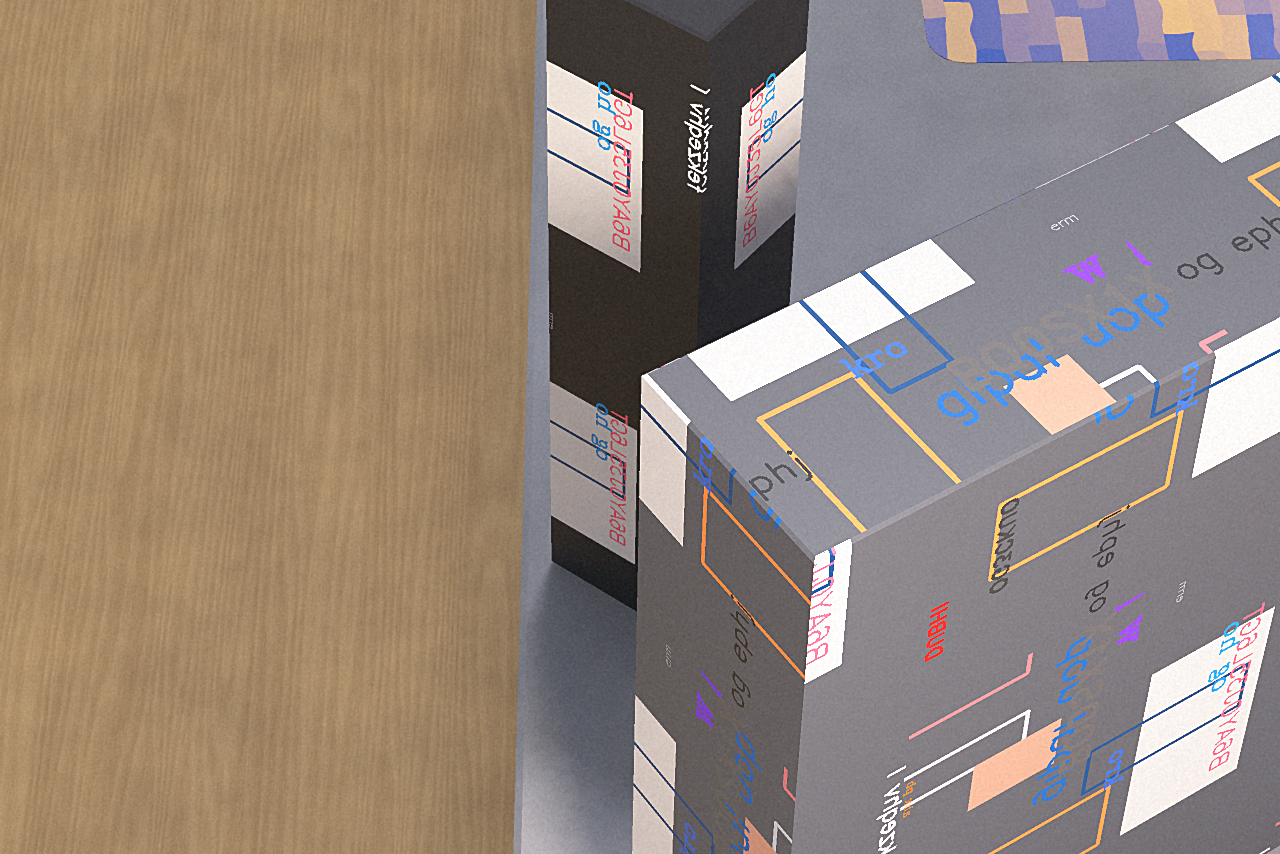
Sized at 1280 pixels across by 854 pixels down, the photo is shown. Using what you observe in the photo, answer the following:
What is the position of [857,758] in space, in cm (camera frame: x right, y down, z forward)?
(4.4, 6.7, 67.6)

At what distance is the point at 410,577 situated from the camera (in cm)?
212.0

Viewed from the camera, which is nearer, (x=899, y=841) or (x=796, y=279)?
(x=899, y=841)

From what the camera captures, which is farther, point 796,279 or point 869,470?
point 796,279

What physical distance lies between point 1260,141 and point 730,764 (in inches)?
6.69

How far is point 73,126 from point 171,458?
33.5 cm

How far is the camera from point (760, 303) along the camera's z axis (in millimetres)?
811

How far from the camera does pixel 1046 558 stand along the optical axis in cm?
66.8

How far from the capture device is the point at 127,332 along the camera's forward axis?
7.425 ft

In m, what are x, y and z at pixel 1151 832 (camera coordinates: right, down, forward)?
(0.119, 0.095, 0.781)

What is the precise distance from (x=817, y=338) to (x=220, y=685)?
4.737ft

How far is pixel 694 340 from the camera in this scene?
791 millimetres

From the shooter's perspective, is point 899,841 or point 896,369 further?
point 899,841

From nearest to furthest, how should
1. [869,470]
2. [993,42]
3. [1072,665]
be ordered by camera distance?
[869,470] → [1072,665] → [993,42]

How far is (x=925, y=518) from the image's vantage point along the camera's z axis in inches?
24.83

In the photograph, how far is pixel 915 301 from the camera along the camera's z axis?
664 millimetres

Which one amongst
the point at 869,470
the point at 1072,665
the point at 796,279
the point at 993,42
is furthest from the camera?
the point at 993,42

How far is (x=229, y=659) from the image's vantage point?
6.802 feet

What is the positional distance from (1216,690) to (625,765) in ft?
0.54

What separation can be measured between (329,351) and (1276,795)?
1495 millimetres

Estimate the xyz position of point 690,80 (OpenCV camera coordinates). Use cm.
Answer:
(1.1, -7.6, 73.4)

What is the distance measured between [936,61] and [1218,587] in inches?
13.57

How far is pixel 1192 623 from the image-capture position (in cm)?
72.4
